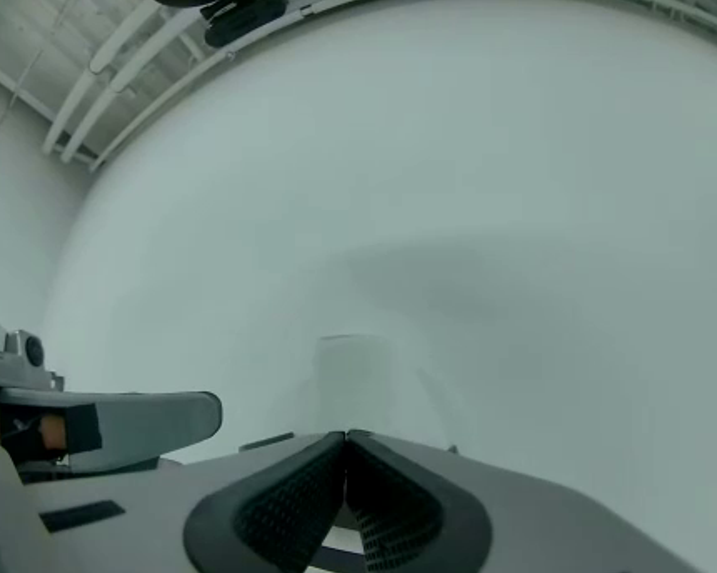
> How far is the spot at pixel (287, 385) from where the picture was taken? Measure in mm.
293 mm.
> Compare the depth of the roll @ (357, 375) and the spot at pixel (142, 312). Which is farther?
The spot at pixel (142, 312).
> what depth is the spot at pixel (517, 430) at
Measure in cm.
20.8 cm.
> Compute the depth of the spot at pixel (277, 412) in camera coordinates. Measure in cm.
28.4 cm.
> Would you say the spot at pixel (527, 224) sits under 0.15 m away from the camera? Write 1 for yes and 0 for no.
0
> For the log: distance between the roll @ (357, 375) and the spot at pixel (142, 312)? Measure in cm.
51.0 cm.
